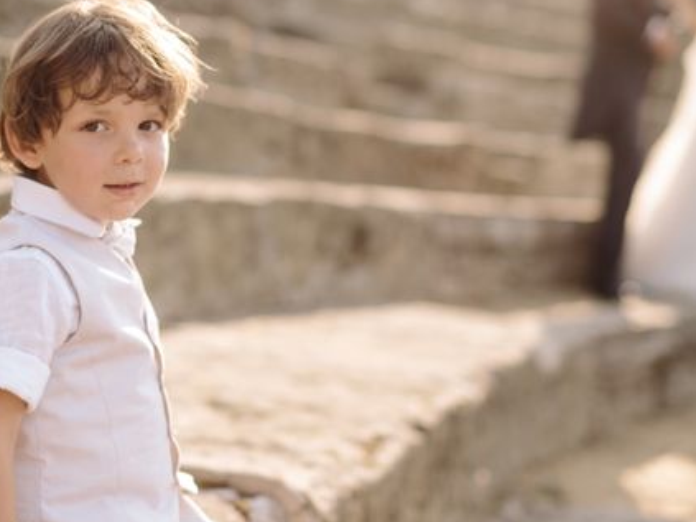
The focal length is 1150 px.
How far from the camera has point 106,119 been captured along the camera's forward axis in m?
1.48

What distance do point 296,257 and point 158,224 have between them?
87 centimetres

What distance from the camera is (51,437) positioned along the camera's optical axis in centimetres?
144

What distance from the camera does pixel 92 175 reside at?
1.48m

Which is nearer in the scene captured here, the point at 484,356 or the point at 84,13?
the point at 84,13

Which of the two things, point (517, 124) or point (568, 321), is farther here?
point (517, 124)

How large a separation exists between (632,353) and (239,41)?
2.20m

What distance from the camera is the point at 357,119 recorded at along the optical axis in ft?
18.3

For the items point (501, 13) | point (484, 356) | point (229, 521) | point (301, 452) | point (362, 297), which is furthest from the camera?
point (501, 13)

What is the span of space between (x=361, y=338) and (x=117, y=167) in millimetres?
2097

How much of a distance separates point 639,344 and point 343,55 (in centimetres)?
273

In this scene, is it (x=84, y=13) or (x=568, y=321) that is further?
(x=568, y=321)

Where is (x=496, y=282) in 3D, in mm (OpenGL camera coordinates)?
(673, -96, -5280)

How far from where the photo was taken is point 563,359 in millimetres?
4037

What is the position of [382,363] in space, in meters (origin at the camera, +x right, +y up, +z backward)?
(0.09, -0.28, -3.16)

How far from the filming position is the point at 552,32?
9.28 meters

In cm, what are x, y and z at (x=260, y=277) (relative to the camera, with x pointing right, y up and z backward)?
(-30, -6, -392)

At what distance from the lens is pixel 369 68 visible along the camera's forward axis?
22.2 ft

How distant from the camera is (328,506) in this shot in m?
2.11

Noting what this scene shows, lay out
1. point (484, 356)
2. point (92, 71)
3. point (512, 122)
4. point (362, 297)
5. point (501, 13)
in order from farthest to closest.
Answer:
point (501, 13) → point (512, 122) → point (362, 297) → point (484, 356) → point (92, 71)

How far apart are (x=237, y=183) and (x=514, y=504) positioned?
1.43 meters

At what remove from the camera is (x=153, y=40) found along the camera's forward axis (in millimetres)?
1495

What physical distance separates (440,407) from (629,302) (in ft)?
9.85
